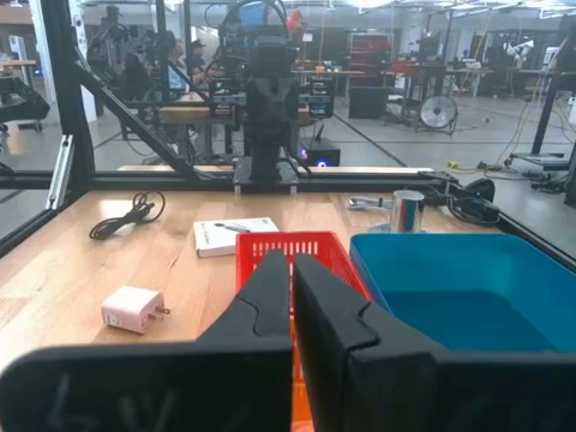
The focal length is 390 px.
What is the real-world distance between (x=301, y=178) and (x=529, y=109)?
4992 mm

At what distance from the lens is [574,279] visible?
1.189 ft

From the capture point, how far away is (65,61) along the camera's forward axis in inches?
25.33

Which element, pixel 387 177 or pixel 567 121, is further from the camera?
pixel 567 121

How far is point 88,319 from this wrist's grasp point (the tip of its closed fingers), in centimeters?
34.3

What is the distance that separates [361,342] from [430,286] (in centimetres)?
41.6

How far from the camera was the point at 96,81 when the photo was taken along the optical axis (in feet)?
2.201

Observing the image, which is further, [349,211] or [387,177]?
[387,177]

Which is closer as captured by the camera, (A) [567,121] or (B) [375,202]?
(B) [375,202]

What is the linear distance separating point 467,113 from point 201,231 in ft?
16.924

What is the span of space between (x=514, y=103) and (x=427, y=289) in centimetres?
543.6

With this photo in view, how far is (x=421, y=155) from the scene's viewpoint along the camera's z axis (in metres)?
4.123

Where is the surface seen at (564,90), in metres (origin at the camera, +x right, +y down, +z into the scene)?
(2.529, -1.151, 3.728)

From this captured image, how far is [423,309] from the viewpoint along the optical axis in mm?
421

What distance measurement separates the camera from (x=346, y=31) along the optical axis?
4263 millimetres

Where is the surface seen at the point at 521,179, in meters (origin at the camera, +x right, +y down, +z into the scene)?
(2.268, -0.357, 3.942)

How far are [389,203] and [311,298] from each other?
64.5cm

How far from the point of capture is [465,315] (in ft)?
1.356

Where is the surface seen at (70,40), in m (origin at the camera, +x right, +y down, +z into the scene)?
(-0.372, -0.300, 0.634)

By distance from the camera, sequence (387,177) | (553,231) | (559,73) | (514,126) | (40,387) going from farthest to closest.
(514,126) > (559,73) > (553,231) > (387,177) > (40,387)

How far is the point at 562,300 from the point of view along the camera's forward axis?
0.372 meters

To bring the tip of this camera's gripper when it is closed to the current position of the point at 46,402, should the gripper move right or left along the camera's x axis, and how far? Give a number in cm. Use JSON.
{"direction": "left", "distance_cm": 2.5}

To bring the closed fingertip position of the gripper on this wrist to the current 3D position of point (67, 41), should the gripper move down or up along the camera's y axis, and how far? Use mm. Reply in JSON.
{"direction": "up", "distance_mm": 316}

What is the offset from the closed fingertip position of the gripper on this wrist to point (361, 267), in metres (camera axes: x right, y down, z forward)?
(0.068, 0.031, 0.276)

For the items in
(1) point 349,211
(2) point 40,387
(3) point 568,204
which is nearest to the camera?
(2) point 40,387

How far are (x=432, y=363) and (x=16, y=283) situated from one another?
0.509 metres

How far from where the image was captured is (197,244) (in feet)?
1.686
